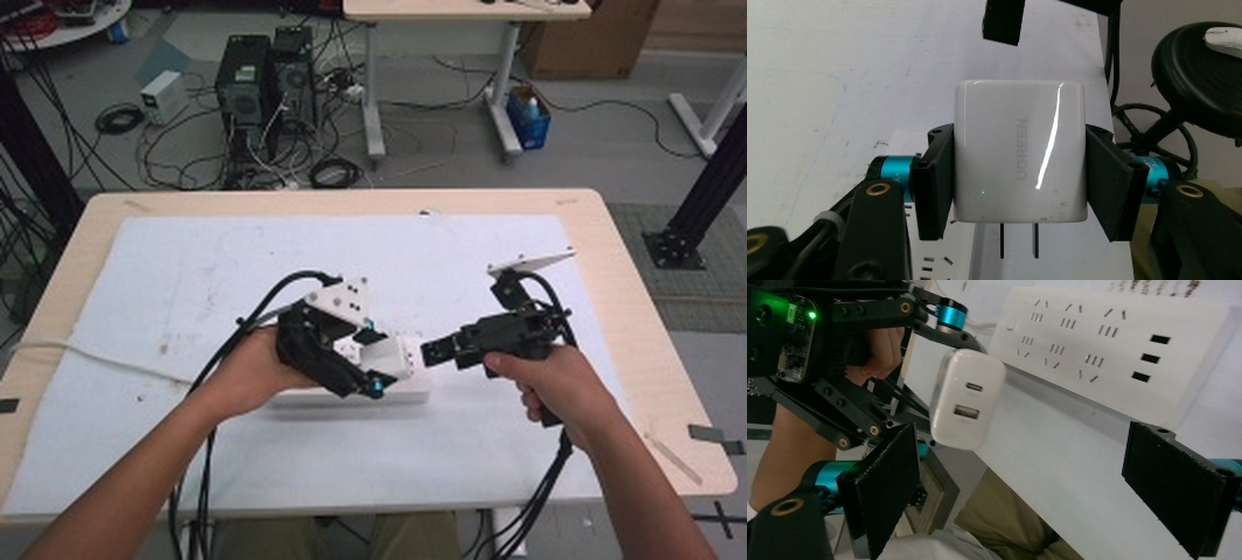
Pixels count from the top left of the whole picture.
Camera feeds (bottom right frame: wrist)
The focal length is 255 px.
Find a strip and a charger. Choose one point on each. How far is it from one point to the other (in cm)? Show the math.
Strip: at (1108, 350), depth ≈ 20.2 cm
Charger: at (965, 399), depth ≈ 11.9 cm
Difference in the image plane ≈ 11.4 cm
Depth difference = 20.2 - 11.9 = 8.3 cm
Distance = √(difference in the image plane² + depth difference²) = √(11.4² + 8.3²) = 14.1 cm
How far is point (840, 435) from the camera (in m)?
0.144
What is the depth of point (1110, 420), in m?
0.223
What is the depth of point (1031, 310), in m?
0.271
